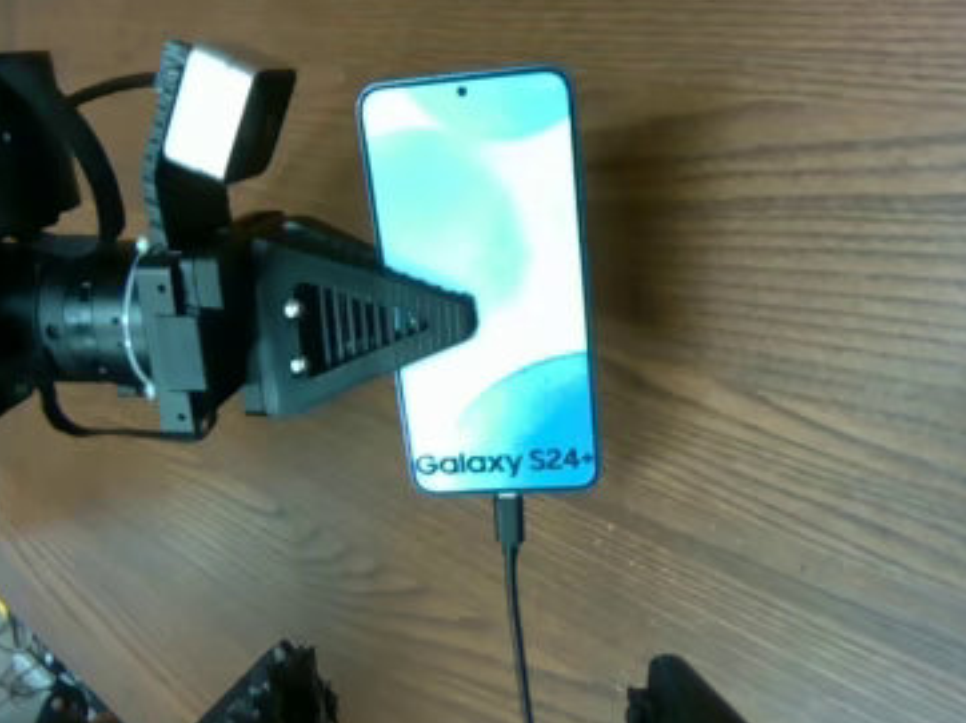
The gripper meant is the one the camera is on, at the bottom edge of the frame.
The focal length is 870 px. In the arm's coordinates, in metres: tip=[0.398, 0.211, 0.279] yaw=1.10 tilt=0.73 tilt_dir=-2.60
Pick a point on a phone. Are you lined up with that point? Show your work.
Phone: at (468, 137)
Going straight down, the gripper lands at: (961, 436)
Gap right in the picture ≈ -0.136 m
Gap up in the picture ≈ 0.104 m
Picture right, in the arm's axes = (cos(yaw), sin(yaw)) = (cos(1.10), sin(1.10)) = (0.454, 0.891)
Picture up, in the arm's axes = (-sin(yaw), cos(yaw)) = (-0.891, 0.454)
Move = gap right × picture right + gap up × picture up = -0.136 × (0.454, 0.891) + 0.104 × (-0.891, 0.454) = (-0.154, -0.074) m
New position = tip + move = (0.398, 0.211) + (-0.154, -0.074) = (0.244, 0.137) m
Length of the move = √((-0.154)² + (-0.074)²) = 0.171 m
Lined up (within 0.02 m)? 0.171 ≥ 0.02, so no
